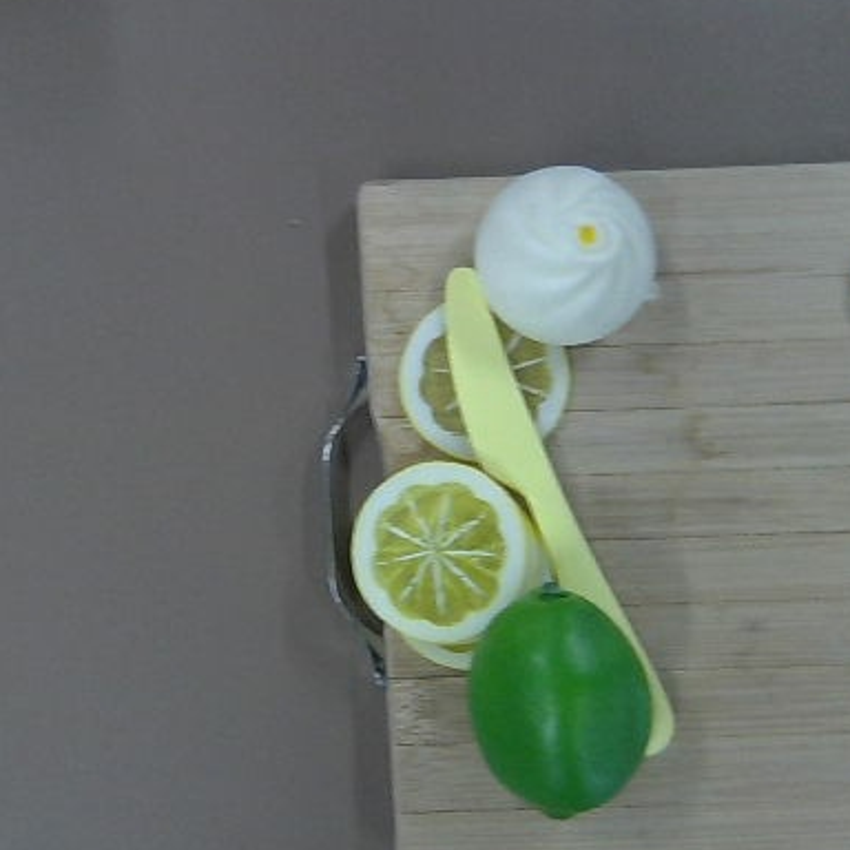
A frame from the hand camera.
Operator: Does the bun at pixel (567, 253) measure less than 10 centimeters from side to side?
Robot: Yes.
